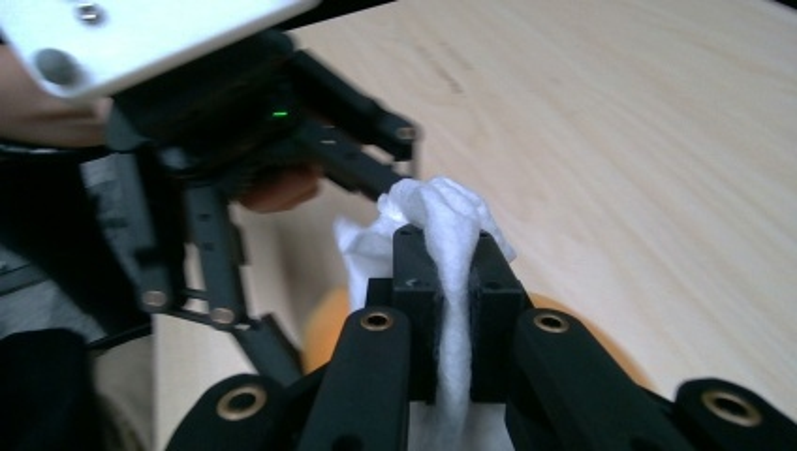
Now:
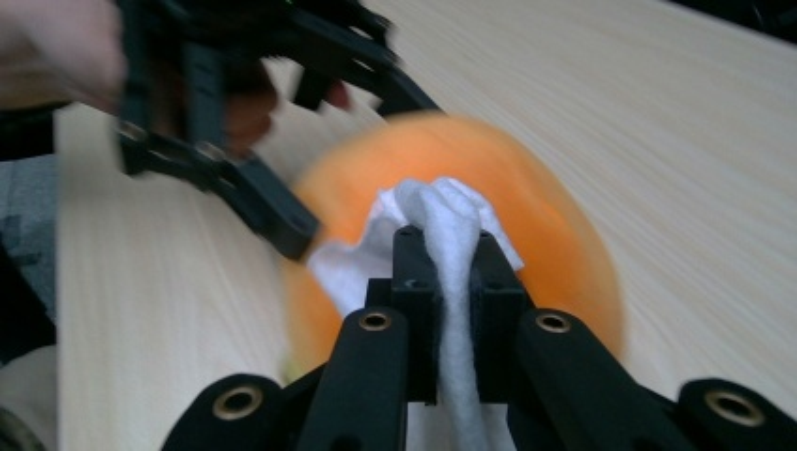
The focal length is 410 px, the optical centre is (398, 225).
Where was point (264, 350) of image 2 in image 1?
hidden
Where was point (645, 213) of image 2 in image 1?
[743, 286]
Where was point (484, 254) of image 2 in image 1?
on the gripper
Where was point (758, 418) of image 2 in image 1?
on the gripper
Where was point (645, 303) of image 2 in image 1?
hidden
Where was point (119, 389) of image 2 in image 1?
hidden
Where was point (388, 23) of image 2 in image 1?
moved
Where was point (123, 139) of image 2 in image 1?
moved
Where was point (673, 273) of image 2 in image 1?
[772, 365]
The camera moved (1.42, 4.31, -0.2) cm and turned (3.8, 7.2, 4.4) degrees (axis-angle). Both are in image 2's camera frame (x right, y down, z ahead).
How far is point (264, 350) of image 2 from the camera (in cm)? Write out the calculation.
In image 1: hidden, so can't triangulate
Estimated depth ≈ 19.8 cm
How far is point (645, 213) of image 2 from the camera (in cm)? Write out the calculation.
In image 1: (743, 286)
Lens distortion: small
Corrected for the turn = (743, 286) rotated by (-3.8, -7.2, -4.4) degrees = (670, 285)
Shift in y = 285 - 213 = 72 px
Pixels from centre = 285 - 225 = 60 px
Depth = (focal length * move down - pixels from centre * move ahead) / shift = (410 * 4.31 - 60 * (-0.2)) / 72 = (1767.1 - (-12)) / 72 = 1779.1 / 72 = 24.7 cm
